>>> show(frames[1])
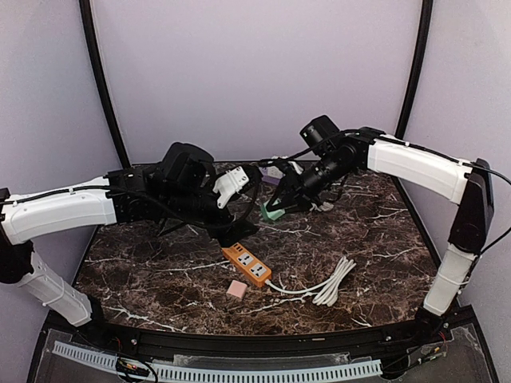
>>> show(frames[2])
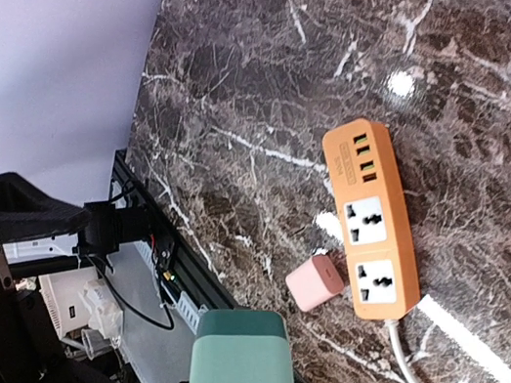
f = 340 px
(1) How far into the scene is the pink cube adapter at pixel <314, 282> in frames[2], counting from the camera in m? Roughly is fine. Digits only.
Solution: 0.30
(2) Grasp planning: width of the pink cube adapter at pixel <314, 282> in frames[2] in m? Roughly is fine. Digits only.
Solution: 0.05
